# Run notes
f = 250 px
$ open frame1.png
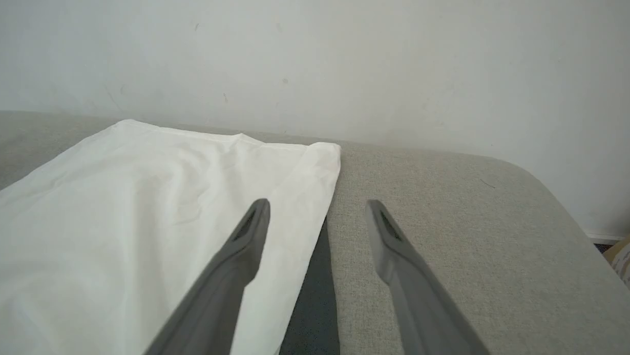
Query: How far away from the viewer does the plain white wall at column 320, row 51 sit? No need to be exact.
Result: 0.44 m
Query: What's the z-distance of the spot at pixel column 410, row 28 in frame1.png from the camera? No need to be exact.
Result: 0.39 m
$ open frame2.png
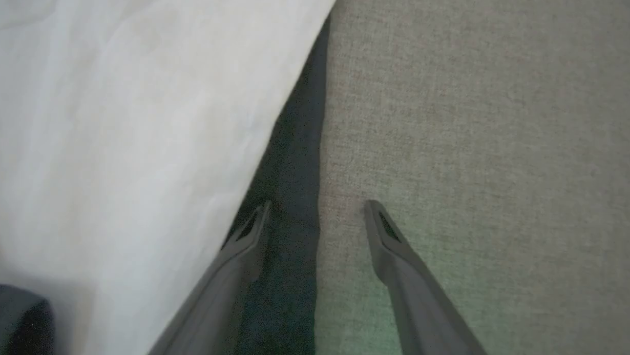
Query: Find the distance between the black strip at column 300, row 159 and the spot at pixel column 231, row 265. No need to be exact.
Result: 0.04 m
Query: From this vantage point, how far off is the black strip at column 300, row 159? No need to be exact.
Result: 0.10 m
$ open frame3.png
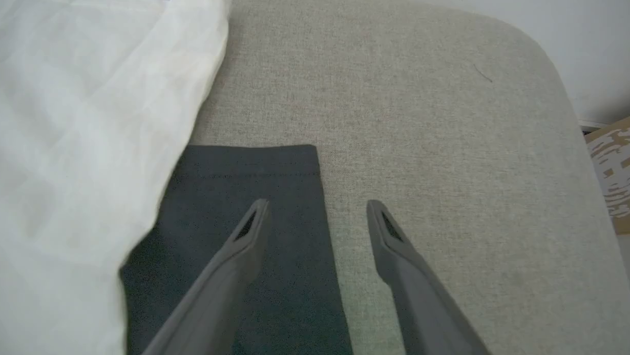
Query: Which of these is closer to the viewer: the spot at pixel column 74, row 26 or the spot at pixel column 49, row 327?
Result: the spot at pixel column 49, row 327
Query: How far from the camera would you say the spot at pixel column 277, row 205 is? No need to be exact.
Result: 0.14 m
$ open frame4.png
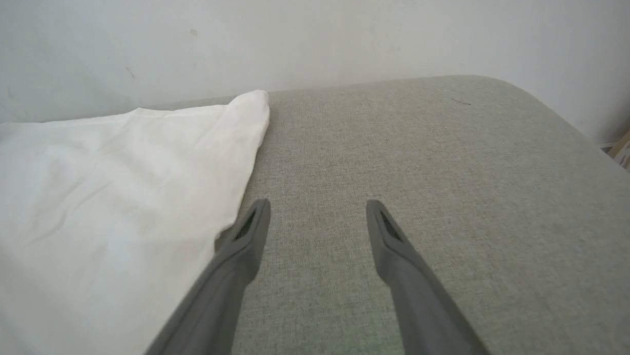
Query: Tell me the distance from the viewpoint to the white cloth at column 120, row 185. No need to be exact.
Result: 0.19 m
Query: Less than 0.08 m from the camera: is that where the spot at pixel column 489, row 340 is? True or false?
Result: false
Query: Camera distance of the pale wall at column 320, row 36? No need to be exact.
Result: 0.39 m
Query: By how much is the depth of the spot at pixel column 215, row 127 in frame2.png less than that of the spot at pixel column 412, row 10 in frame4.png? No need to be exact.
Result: 0.28 m
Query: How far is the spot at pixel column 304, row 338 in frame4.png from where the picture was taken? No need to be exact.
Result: 0.12 m
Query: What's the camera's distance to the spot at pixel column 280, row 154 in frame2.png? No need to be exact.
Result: 0.10 m
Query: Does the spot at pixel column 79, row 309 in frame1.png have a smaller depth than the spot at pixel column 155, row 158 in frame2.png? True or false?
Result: false
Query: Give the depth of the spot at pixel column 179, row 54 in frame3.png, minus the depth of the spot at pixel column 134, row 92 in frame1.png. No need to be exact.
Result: -0.38 m
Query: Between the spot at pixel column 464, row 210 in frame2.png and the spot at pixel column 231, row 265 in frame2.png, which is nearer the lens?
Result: the spot at pixel column 231, row 265 in frame2.png
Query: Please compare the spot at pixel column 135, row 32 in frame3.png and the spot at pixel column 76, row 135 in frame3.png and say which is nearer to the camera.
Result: the spot at pixel column 76, row 135 in frame3.png
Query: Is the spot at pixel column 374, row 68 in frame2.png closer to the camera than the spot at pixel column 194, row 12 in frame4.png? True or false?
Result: true
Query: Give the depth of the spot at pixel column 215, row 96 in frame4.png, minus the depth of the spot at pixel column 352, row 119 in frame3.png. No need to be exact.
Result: 0.28 m
